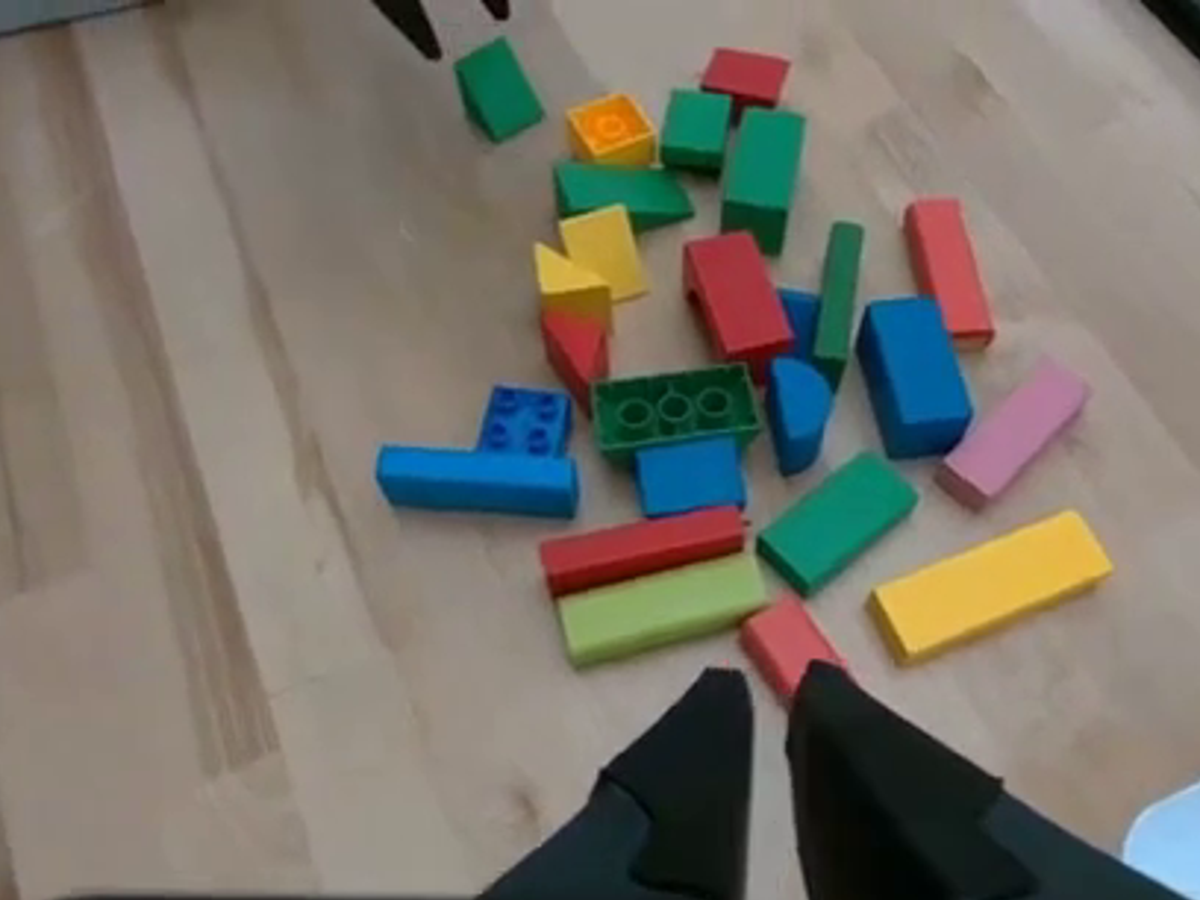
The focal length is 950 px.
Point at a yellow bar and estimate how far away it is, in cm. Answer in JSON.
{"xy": [1039, 563], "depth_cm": 36.1}
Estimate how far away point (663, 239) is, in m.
0.446
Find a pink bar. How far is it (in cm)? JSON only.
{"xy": [1019, 427], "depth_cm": 38.7}
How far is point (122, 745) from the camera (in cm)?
33.9
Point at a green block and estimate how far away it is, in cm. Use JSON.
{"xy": [863, 501], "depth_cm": 37.1}
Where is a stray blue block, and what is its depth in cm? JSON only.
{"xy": [907, 357], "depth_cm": 38.3}
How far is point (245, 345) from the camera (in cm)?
41.4
